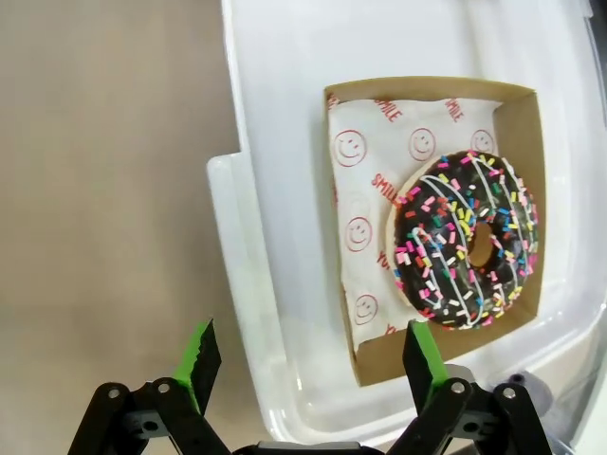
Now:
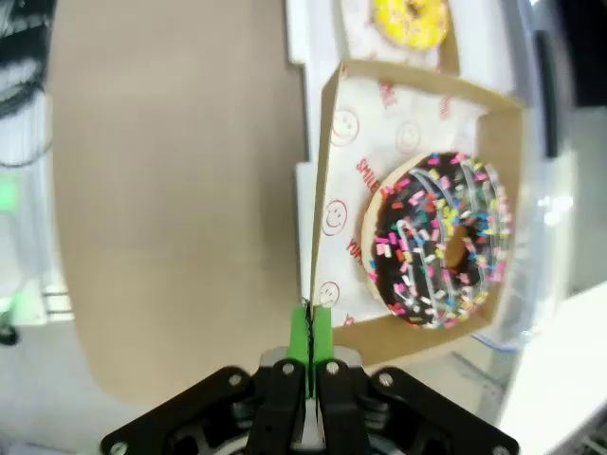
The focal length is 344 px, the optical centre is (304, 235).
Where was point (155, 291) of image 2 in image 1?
[40, 392]
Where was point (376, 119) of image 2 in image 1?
moved
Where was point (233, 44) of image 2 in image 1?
out of view
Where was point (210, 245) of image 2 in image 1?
[91, 328]
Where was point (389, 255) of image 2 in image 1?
moved
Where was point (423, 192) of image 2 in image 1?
moved
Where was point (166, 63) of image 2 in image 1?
[0, 29]
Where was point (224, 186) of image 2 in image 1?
[91, 221]
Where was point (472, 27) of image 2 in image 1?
out of view
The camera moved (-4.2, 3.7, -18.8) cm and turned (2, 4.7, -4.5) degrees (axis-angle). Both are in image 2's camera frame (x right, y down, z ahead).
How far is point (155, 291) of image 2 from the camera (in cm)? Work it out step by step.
Same point in image 1: (40, 392)
Lens distortion: too large to triangulate
Estimated depth ~ 33.2 cm
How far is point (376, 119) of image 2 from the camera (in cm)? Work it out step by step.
Same point in image 1: it moved, so can't triangulate
Estimated depth ~ 16.7 cm
